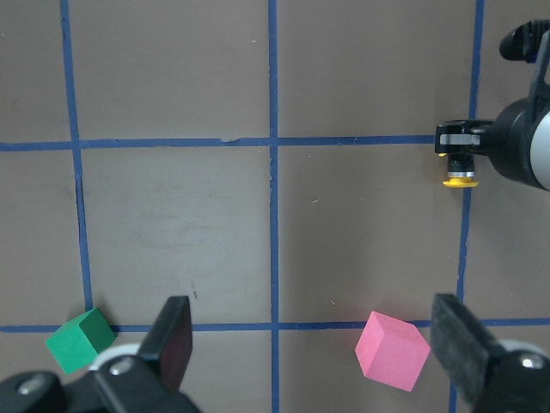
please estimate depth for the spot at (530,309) Around 52.0 cm.
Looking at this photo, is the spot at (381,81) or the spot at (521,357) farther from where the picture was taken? The spot at (381,81).
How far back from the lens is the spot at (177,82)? Around 47.0 cm.
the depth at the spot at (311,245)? Around 50.3 cm.
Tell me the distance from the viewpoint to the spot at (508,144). Around 32.8 cm.
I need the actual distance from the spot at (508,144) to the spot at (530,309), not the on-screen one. Around 30.0 cm.
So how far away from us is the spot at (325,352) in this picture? Around 52.6 cm.
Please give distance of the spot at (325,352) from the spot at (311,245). Around 14.5 cm.
